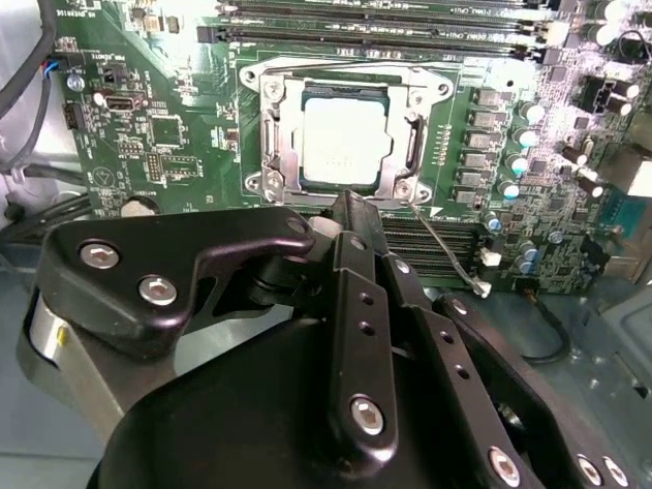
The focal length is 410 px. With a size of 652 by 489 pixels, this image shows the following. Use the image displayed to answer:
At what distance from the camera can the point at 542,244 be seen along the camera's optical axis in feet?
0.798

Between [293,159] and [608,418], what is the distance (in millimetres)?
193

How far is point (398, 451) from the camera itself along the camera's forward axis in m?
0.070

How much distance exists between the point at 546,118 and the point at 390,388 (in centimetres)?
18.9

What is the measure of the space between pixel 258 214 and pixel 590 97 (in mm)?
179

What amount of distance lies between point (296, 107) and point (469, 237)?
0.123m

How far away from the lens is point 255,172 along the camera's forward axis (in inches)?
8.84

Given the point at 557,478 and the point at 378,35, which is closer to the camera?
the point at 557,478

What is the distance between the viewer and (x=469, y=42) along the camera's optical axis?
7.38 inches

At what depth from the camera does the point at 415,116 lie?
8.05 inches

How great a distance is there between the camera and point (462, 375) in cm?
8.9

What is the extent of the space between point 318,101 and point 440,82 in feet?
0.196

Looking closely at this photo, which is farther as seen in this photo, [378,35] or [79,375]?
[378,35]

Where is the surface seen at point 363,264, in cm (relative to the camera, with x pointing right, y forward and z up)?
(1.0, 11.4, -0.5)

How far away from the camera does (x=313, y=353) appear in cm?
8.3

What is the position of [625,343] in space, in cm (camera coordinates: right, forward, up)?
(14.0, 19.0, -4.6)

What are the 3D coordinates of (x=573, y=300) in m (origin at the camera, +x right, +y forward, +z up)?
(0.157, 0.258, -0.035)

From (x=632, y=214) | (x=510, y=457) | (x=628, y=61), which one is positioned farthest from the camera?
(x=632, y=214)

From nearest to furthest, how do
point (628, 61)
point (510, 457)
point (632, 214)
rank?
1. point (510, 457)
2. point (628, 61)
3. point (632, 214)

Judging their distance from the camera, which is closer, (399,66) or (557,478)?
(557,478)

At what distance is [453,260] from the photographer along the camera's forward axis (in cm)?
24.1

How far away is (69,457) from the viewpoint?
0.532ft
